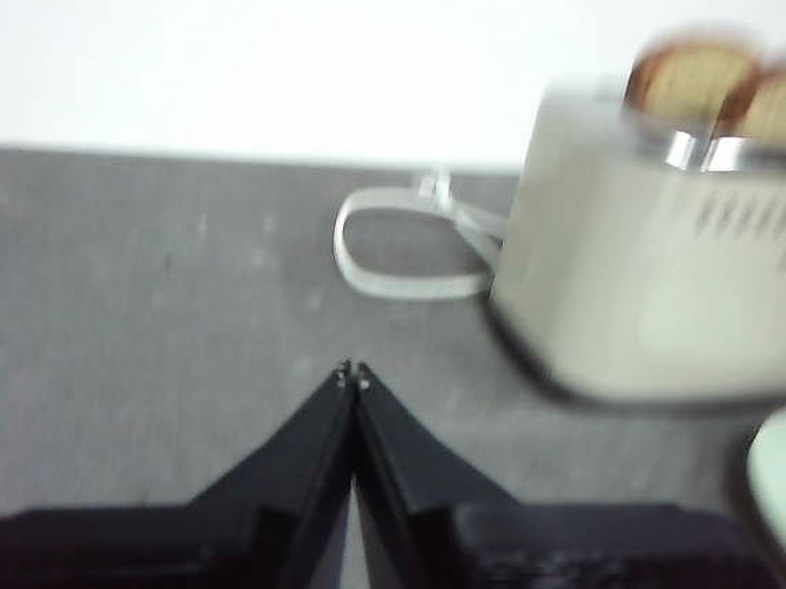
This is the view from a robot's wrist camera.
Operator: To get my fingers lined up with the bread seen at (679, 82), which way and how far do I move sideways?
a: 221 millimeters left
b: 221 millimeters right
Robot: b
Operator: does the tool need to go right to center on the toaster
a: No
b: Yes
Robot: b
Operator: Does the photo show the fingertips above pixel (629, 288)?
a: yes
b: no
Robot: b
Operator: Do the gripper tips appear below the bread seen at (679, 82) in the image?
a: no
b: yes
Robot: b
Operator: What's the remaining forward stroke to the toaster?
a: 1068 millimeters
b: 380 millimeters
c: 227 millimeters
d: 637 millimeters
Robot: c
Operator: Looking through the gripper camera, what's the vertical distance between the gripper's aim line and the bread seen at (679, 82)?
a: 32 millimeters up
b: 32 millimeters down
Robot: a
